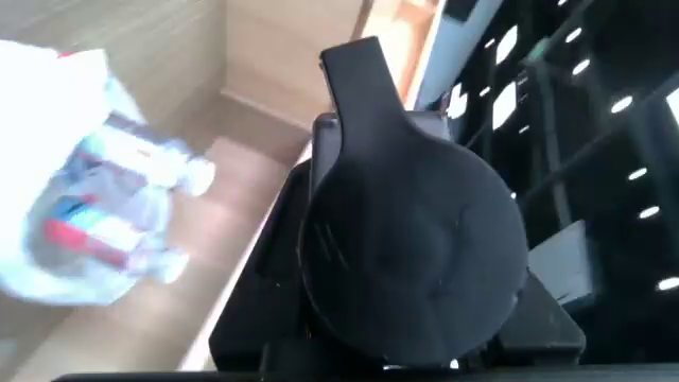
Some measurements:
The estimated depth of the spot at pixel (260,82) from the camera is 71.0 cm.
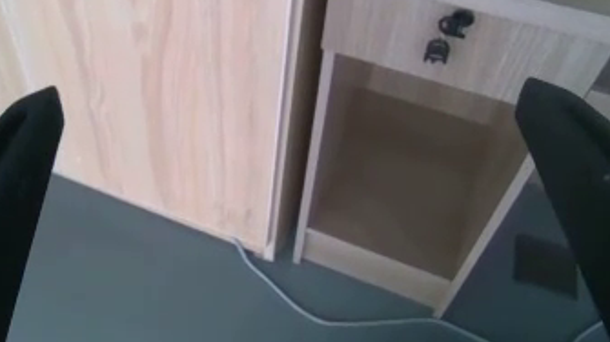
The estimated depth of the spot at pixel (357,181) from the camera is 102.5 cm.
